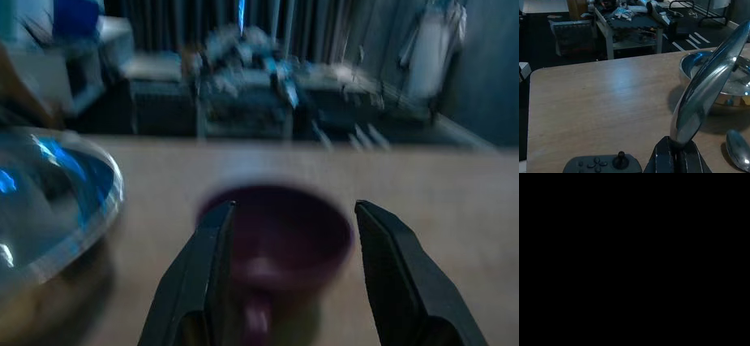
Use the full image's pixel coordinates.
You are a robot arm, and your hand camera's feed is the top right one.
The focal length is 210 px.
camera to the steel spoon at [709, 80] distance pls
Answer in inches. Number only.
3.2
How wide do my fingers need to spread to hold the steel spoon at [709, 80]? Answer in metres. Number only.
0.012
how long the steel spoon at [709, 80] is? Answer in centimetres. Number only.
6.2
